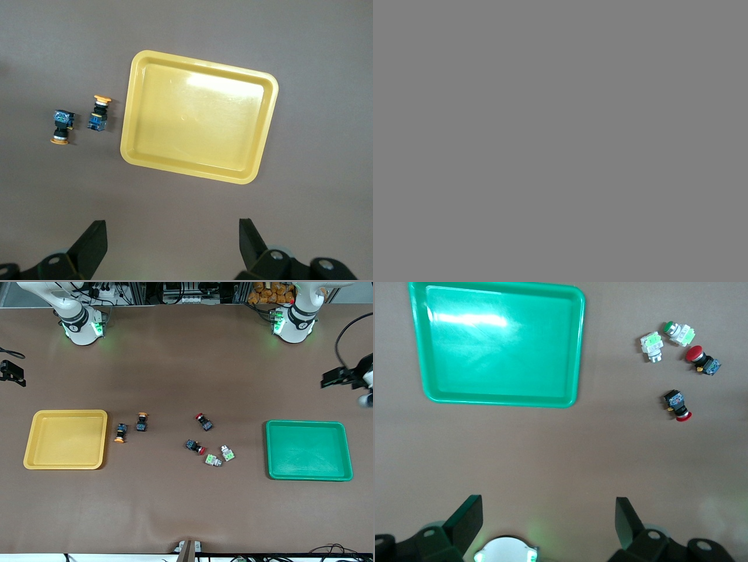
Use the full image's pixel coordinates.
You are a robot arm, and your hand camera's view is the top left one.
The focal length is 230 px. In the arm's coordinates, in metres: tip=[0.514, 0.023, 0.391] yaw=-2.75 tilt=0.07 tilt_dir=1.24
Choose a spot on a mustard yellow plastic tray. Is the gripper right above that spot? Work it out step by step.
Mustard yellow plastic tray: at (201, 117)
Going straight down, the gripper lands at: (189, 137)
Offset right in the picture ≈ 0.028 m
Offset up in the picture ≈ 0.050 m
Picture right, in the arm's axes = (cos(yaw), sin(yaw)) = (cos(-2.75), sin(-2.75)) = (-0.924, -0.382)
Picture up, in the arm's axes = (-sin(yaw), cos(yaw)) = (0.382, -0.924)
Move = offset right × picture right + offset up × picture up = 0.028 × (-0.924, -0.382) + 0.050 × (0.382, -0.924) = (-0.007, -0.057) m
Target = tip + move = (0.514, 0.023) + (-0.007, -0.057) = (0.507, -0.034) m
Length of the move = √((-0.007)² + (-0.057)²) = 0.057 m
Lined up (within 0.02 m)? 0.057 ≥ 0.02, so no
